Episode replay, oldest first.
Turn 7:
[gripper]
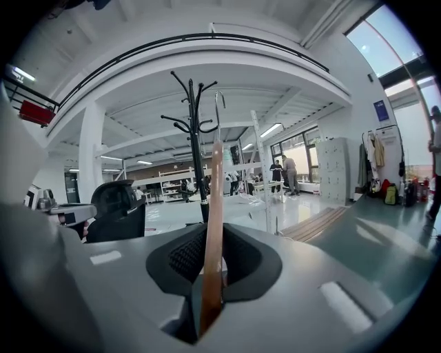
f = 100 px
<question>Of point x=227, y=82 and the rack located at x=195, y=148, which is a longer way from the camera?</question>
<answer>point x=227, y=82</answer>
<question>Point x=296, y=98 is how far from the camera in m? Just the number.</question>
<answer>1.90</answer>
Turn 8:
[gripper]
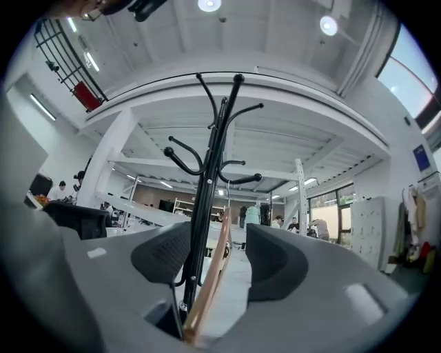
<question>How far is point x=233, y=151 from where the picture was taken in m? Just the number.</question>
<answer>2.30</answer>
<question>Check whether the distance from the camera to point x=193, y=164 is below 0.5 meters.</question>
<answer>no</answer>
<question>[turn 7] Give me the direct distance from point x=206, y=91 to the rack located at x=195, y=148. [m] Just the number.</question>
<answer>1.73</answer>
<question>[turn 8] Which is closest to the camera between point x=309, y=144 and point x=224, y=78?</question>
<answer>point x=224, y=78</answer>
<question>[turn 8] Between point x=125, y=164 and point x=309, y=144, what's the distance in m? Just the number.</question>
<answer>2.92</answer>
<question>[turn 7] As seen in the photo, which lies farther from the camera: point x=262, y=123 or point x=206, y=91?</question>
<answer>point x=262, y=123</answer>
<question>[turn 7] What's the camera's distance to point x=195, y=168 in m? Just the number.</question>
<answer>0.54</answer>
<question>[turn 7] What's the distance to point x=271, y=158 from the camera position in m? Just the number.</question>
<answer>4.63</answer>
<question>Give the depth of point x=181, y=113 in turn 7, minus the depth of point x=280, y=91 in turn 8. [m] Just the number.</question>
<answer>1.19</answer>
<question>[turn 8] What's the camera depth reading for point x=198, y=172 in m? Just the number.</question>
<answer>0.27</answer>
